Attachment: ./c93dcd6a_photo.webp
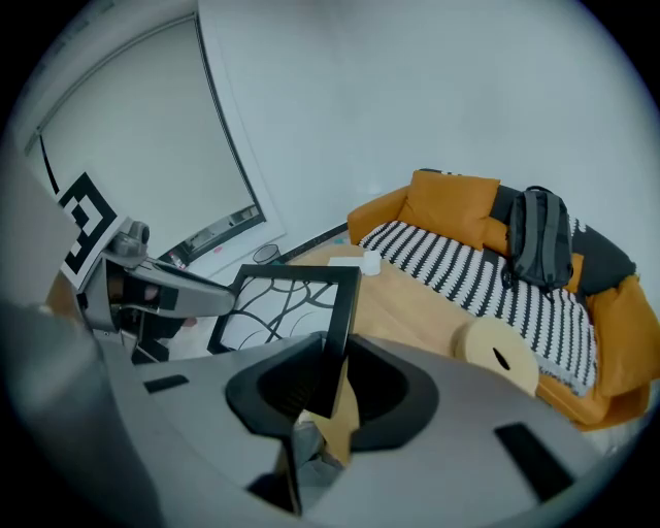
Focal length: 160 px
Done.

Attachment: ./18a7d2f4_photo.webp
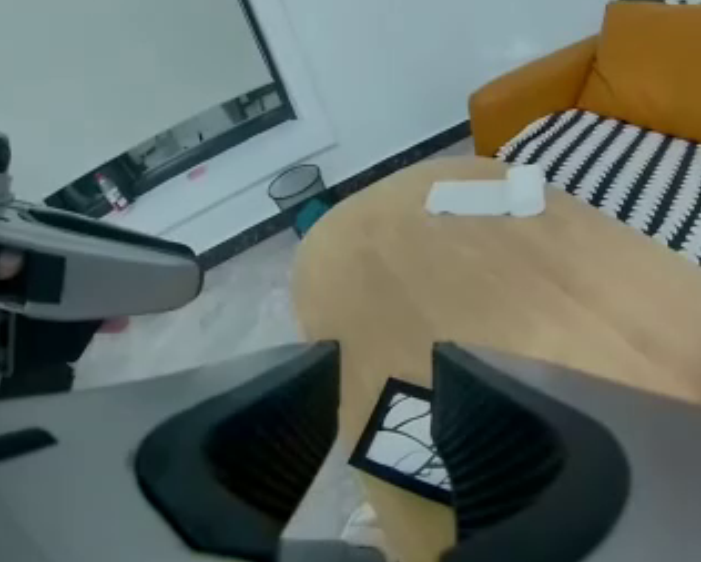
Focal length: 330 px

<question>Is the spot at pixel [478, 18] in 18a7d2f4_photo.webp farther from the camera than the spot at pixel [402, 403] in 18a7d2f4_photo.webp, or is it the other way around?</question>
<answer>The spot at pixel [478, 18] in 18a7d2f4_photo.webp is the farther one.</answer>
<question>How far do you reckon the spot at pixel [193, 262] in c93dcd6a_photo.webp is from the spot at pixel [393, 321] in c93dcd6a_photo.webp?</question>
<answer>Around 1703 millimetres.</answer>
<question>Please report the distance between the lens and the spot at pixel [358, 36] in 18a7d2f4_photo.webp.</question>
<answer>Roughly 1075 millimetres from the viewpoint.</answer>
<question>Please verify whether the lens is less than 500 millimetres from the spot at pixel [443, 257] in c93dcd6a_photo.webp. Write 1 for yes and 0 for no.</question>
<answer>0</answer>
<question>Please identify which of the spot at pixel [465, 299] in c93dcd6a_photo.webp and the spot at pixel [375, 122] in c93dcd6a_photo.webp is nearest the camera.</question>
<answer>The closer one is the spot at pixel [465, 299] in c93dcd6a_photo.webp.</answer>
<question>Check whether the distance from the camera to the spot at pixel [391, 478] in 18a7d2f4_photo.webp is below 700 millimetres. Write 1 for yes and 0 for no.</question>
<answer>1</answer>
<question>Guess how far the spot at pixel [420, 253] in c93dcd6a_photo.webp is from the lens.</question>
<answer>Approximately 687 millimetres.</answer>
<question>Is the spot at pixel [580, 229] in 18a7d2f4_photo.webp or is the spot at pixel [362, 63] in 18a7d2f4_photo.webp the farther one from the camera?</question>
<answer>The spot at pixel [362, 63] in 18a7d2f4_photo.webp sits farther back.</answer>
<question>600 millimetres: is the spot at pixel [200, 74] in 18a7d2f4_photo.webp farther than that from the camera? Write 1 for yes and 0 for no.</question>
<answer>1</answer>
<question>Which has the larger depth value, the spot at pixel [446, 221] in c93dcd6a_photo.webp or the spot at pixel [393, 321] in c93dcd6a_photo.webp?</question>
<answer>My answer is the spot at pixel [446, 221] in c93dcd6a_photo.webp.</answer>
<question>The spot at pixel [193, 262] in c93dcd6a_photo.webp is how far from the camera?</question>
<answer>1186 millimetres from the camera.</answer>
